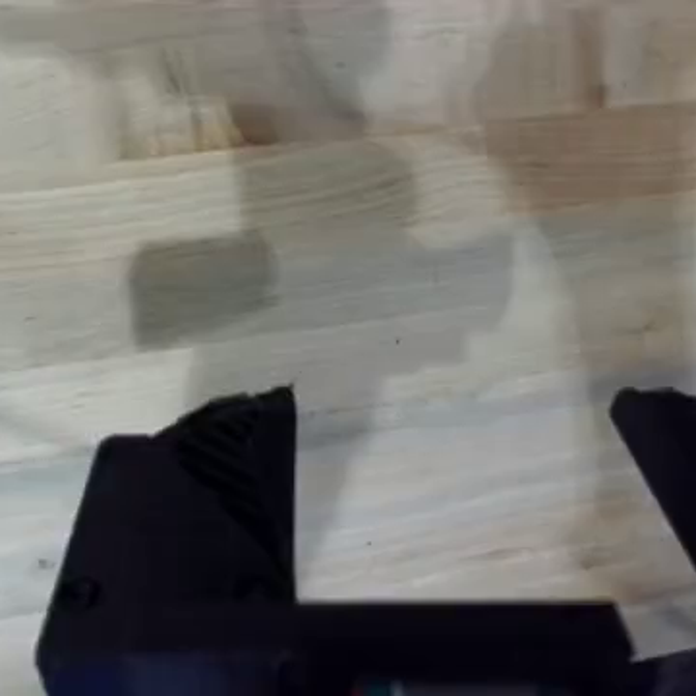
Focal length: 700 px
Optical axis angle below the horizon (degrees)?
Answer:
67
